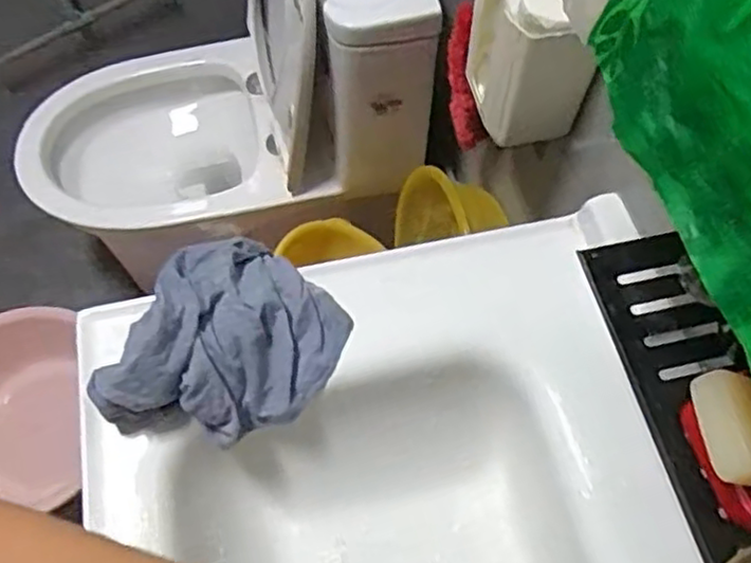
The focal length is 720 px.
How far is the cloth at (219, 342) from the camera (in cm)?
61.2
